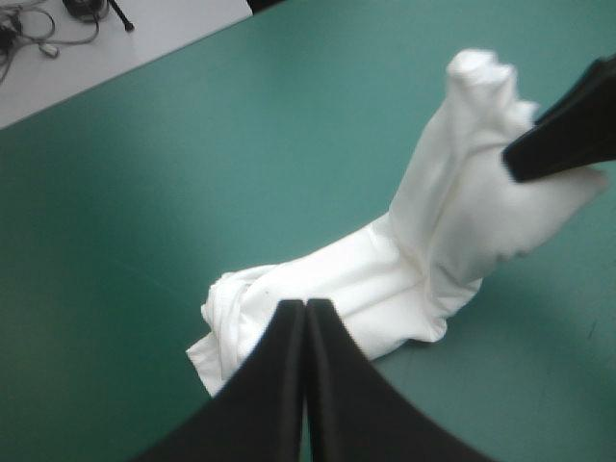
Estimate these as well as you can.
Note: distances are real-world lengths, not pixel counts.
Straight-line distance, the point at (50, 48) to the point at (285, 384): 193.4 centimeters.
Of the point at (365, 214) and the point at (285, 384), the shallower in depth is the point at (285, 384).
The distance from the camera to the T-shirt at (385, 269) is 46.3 centimeters.
